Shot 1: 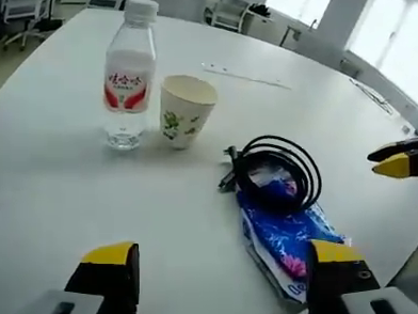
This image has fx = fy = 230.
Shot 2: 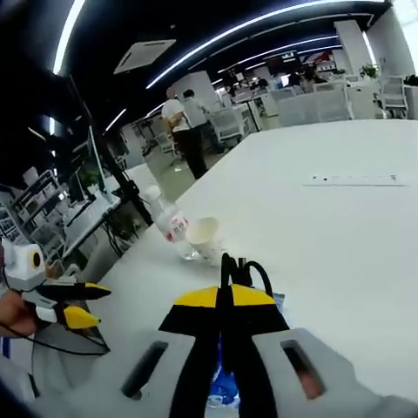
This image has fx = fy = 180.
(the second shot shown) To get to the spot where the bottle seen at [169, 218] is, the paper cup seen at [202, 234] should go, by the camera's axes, 6.4 centimeters left, 2.8 centimeters up and 1.2 centimeters forward.
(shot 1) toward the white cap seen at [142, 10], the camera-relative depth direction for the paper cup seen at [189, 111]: closer
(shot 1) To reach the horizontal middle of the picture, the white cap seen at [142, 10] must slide right.
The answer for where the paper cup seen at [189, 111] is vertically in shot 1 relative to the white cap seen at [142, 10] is down.
